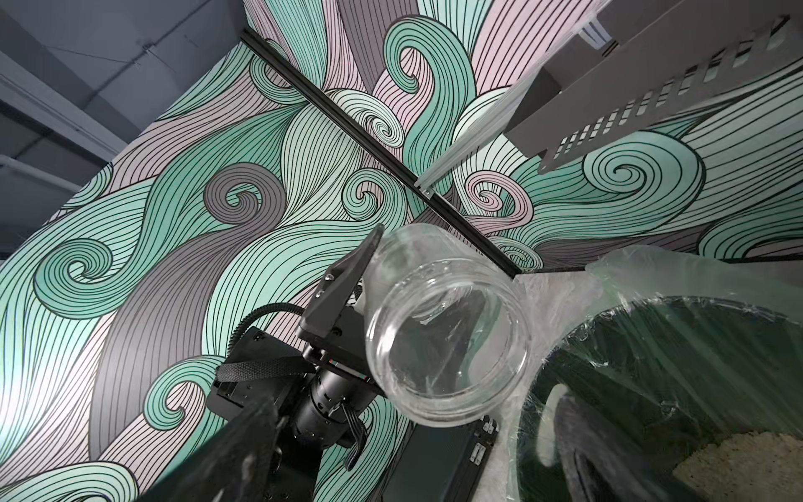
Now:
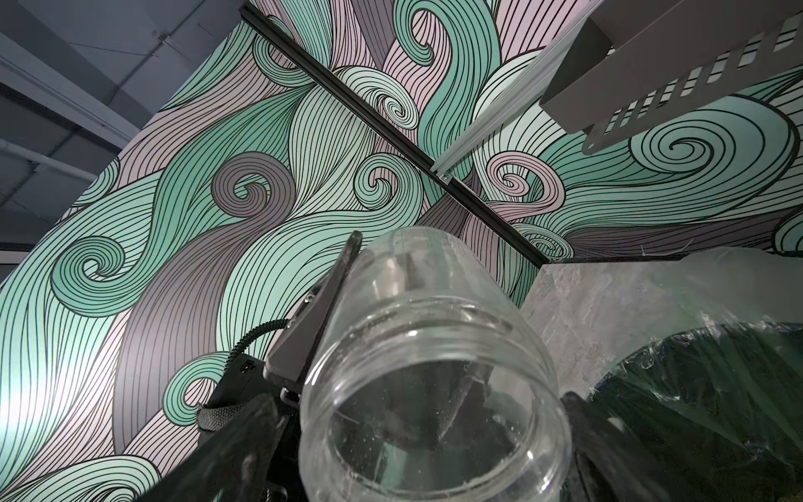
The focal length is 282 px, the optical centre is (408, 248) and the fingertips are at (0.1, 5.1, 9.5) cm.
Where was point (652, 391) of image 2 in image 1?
[588, 360]
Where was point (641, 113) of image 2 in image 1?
[578, 145]
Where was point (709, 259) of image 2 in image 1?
[626, 254]
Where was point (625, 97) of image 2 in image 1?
[568, 130]
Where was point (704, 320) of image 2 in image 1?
[620, 299]
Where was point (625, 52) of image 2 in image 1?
[568, 94]
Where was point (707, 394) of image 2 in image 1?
[629, 361]
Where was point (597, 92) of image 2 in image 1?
[548, 125]
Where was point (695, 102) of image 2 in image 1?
[612, 138]
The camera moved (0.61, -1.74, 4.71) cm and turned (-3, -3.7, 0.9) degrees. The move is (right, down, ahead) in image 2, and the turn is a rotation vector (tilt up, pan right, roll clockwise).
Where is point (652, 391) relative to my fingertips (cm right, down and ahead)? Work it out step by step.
In image 1: (588, 360)
Lens distortion: small
With the camera's turn undone = (588, 360) rotated by (3, 3.7, -0.9) degrees = (613, 345)
Parallax in y = 345 - 391 = -46 px
Pixels from centre = 345 - 248 = 97 px
Depth = (focal length × move down - pixels from centre × move ahead) / parallax = (282 × (-1.74) - 97 × 4.71) / (-46) = (-490.68 - 456.87) / (-46) = -947.55 / (-46) = 20.6 cm
Right of the camera ≈ 17.8 cm
Down from the camera ≈ 9.8 cm
From the fingertips = (right, down, depth) - fingertips = (17.8, 9.8, 20.6) - (0.1, 5.1, 9.5) = (17.7, 4.7, 11.1) cm
Between the fingers? no
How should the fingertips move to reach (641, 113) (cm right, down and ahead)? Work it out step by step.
In image 1: (578, 145)
Lens distortion: small
With the camera's turn undone = (578, 145) rotated by (3, 3.7, -0.9) degrees = (606, 120)
Parallax in x = 606 - 641 = -35 px
Pixels from centre = 606 - 408 = 198 px
Depth = (focal length × move right - pixels from centre × move ahead) / parallax = (282 × 0.61 - 198 × 4.71) / (-35) = (172.02 - 932.58) / (-35) = -760.56 / (-35) = 21.7 cm
Right of the camera ≈ 17.9 cm
Down from the camera ≈ -9.7 cm
From the fingertips = (right, down, depth) - fingertips = (17.9, -9.7, 21.7) - (0.1, 5.1, 9.5) = (17.8, -14.8, 12.2) cm
Between the fingers? no
